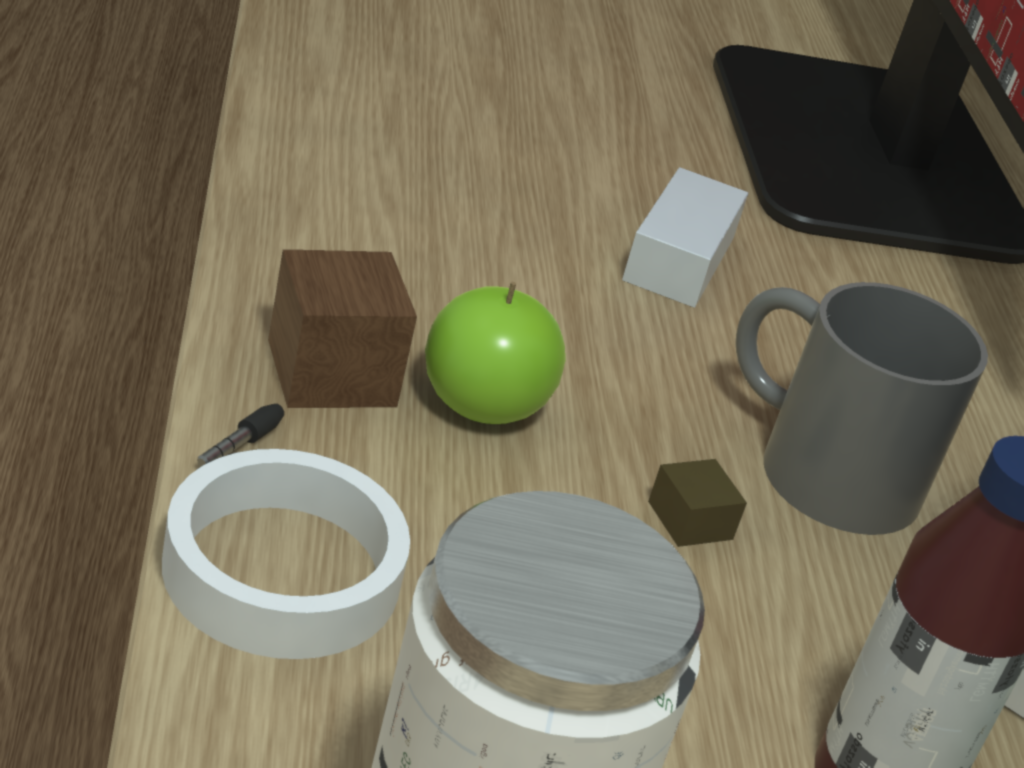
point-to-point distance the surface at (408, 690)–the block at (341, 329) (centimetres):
25.6
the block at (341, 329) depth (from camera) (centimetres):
76.3
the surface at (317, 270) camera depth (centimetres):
78.2
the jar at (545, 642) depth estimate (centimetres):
50.8
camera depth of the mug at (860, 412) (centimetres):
76.1
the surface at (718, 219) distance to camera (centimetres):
93.5
